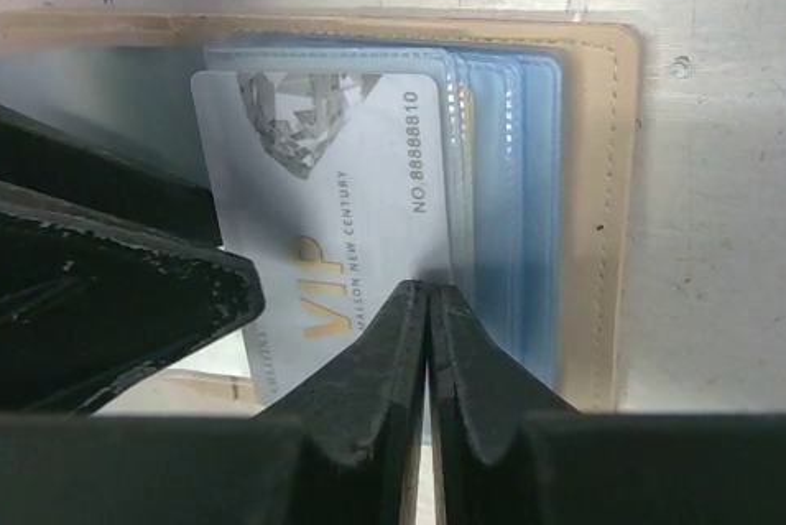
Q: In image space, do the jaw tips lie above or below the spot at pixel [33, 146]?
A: Below
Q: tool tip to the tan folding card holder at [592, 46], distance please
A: Around 6.0 cm
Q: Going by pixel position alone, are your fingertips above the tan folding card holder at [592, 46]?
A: No
